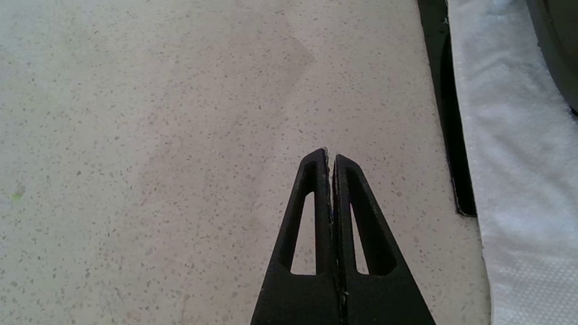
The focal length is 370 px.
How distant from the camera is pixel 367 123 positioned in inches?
13.90

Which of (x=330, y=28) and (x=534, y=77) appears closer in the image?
(x=534, y=77)

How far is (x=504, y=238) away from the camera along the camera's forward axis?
29.1 centimetres

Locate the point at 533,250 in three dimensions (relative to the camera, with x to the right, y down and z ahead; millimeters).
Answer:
(191, 69, 284)

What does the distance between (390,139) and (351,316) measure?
0.284 meters

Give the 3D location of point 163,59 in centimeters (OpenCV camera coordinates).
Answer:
(-13.3, -10.9, 39.6)

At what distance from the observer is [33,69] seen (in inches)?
15.32

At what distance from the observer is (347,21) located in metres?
0.428

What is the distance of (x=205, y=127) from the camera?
0.351 m

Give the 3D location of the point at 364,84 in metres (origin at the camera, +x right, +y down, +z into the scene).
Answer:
(0.076, -0.079, 0.379)

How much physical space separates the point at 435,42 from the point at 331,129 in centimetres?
16.4

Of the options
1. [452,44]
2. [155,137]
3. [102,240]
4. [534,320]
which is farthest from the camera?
[452,44]

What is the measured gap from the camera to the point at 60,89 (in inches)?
14.76

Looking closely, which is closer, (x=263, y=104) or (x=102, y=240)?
(x=102, y=240)

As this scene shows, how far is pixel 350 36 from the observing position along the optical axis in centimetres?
41.6

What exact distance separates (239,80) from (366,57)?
5.39 inches

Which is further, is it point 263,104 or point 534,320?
point 263,104

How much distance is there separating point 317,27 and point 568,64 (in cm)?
24.1

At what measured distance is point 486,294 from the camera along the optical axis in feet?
0.896

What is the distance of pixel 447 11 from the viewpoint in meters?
0.427

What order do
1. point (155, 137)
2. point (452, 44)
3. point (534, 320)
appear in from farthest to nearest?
point (452, 44) → point (155, 137) → point (534, 320)

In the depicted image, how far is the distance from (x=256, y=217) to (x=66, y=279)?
154 mm

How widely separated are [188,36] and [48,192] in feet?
0.706
